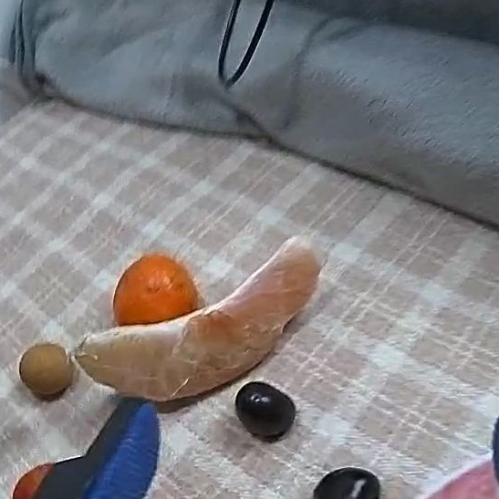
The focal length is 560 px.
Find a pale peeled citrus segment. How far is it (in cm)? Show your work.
Pixel: (192, 352)
Opposite edges: (103, 384), (316, 282)
Size in the image = √((316 - 103)² + (384 - 282)²) = 236 px
Physical size ≈ 9.8 cm
Distance = focal length · physical size / size in the image = 560 · 9.8 / 236 = 23.3 cm
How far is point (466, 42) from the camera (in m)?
0.247
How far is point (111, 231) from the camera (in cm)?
30.1
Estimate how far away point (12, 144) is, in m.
0.377
